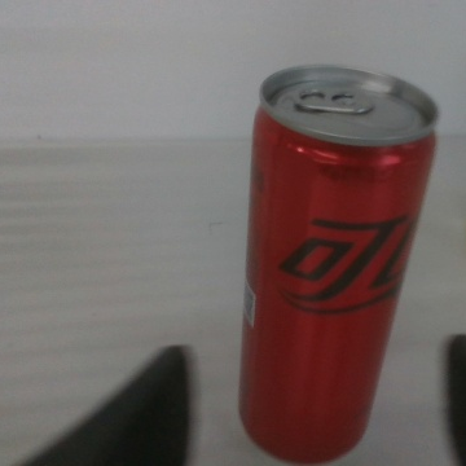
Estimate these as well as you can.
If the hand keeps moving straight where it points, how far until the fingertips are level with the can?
2.3 inches
